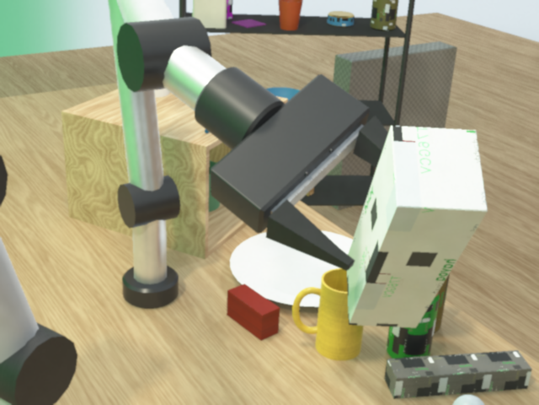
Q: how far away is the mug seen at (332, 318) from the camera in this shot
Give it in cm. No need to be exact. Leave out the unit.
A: 105
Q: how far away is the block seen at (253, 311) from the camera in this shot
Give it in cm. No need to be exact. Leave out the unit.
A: 110
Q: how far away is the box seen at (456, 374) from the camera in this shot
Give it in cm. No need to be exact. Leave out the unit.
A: 101
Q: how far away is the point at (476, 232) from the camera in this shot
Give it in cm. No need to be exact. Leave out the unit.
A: 311
